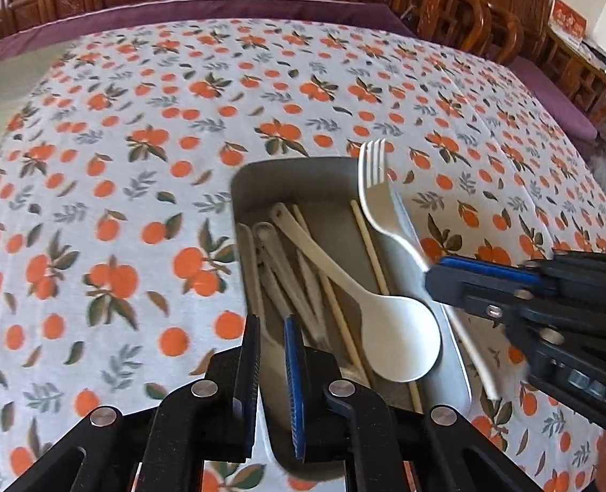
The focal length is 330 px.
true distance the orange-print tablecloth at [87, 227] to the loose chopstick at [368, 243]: 24.4 cm
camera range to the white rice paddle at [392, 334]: 21.8 cm
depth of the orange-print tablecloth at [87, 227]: 24.3 cm
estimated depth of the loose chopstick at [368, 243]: 27.1 cm
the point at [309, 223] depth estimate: 27.7 cm
